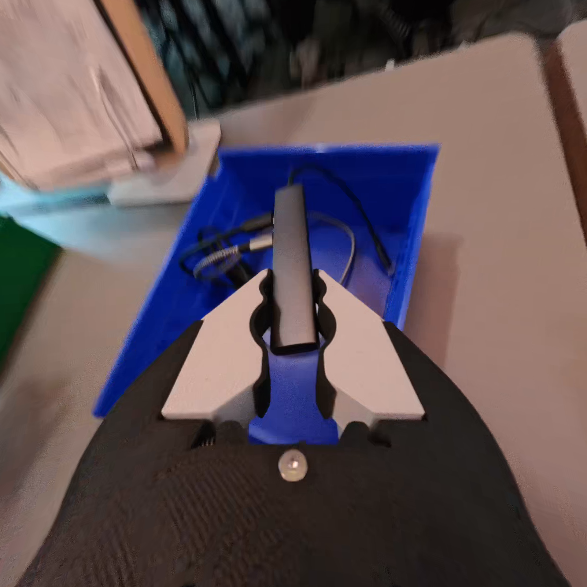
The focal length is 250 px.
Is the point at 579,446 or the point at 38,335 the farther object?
the point at 38,335

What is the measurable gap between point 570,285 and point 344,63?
5.959 feet

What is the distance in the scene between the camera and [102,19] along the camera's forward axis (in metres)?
0.227

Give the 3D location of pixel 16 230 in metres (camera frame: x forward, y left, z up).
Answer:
(0.415, 0.466, 0.105)

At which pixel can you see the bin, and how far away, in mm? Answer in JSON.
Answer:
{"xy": [158, 333], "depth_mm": 236}

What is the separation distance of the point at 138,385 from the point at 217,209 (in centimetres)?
23.6

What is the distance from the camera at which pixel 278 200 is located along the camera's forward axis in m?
0.159

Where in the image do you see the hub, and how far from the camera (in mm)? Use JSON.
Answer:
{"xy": [290, 254], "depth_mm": 133}

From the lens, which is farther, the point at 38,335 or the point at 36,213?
the point at 36,213

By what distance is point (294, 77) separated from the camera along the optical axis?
4.979 feet

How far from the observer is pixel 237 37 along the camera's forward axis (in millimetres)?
1931

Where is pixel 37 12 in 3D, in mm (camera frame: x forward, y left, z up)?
(232, 241, 265)

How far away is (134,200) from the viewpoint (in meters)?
0.448

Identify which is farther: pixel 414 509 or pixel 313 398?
pixel 313 398

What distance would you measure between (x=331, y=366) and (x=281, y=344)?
0.035 meters

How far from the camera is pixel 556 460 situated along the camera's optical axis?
18.7cm

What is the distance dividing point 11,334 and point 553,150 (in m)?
0.807

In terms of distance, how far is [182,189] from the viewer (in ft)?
1.373

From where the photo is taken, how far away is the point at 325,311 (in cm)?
10.2
